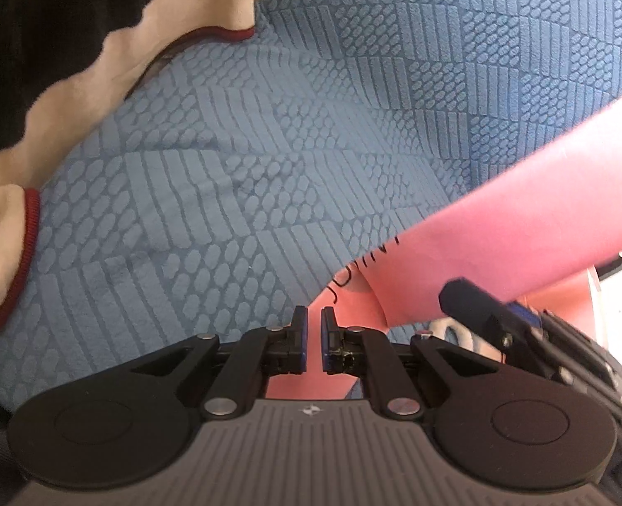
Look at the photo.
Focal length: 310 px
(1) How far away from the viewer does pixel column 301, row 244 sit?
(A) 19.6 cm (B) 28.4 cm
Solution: A
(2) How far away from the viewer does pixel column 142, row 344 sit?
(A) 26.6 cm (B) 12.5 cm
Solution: B
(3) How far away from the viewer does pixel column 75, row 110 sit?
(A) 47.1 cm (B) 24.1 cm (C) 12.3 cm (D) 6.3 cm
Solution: C
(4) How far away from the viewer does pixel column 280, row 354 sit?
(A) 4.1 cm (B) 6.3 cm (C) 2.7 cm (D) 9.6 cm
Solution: D
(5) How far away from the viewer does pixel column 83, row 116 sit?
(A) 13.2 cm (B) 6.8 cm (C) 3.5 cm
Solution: A
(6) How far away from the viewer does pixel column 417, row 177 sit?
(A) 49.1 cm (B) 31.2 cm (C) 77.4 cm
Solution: B
